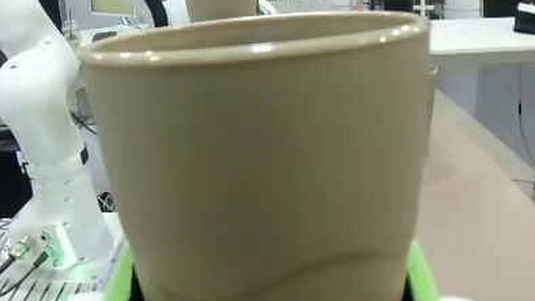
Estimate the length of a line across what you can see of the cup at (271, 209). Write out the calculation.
Physical span: about 6.3 cm
Endpoints: (118, 212), (416, 208)
Span in pixels = sqrt((416 - 118)^2 + (212 - 208)^2) = 298 px
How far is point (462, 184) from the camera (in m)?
0.705
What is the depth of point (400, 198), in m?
0.091
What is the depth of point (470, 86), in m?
3.912
